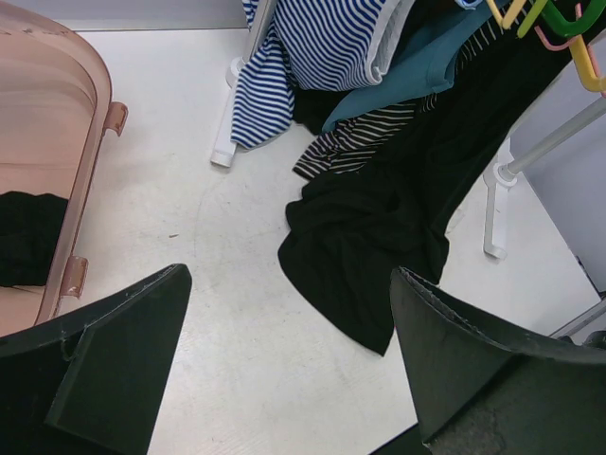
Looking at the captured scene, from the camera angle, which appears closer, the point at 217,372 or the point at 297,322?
the point at 217,372

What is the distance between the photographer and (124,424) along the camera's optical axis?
97 millimetres

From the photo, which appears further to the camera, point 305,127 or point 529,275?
point 529,275

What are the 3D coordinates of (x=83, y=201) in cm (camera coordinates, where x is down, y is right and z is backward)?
(-3.0, -21.8, -37.1)

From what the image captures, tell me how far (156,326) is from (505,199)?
728 millimetres

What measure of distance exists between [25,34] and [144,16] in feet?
0.739

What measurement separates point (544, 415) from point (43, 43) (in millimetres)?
558

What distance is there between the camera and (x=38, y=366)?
0.216ft

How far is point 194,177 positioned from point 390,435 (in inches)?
17.16

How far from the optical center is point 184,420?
41.0 centimetres

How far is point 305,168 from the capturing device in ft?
1.904

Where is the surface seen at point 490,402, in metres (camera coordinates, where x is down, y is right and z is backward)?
(0.032, 0.036, -0.069)

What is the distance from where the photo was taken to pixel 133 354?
0.102m

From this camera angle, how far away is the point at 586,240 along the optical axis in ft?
2.496

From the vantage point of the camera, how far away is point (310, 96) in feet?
1.955

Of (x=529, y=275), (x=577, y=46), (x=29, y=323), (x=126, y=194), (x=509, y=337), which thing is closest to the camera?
(x=509, y=337)

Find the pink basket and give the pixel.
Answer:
(85, 141)

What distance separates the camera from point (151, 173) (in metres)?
0.509
